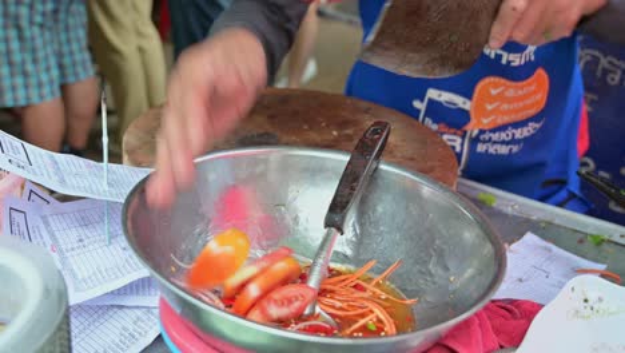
In the real world which is larger: the metal bowl rim @ (341,157) or the red tomato @ (253,270)? Tell me briefly. The metal bowl rim.
Planning a pinch grasp on the tomato slice @ (282,304): how wide is it? Round it. Tell me briefly. Roughly 0.03 m.
Could you estimate how far the metal bowl rim @ (341,157) is from the camera? Round it. Tell me briefly. Roughly 1.02 m.
Estimate the actual length of the tomato slice @ (282,304). Round it. Tell me briefly. close to 0.06 m
How much distance separates the camera from the metal spoon @ (345,202)? Round it. Answer in a sentence. I'd say 0.96 m.
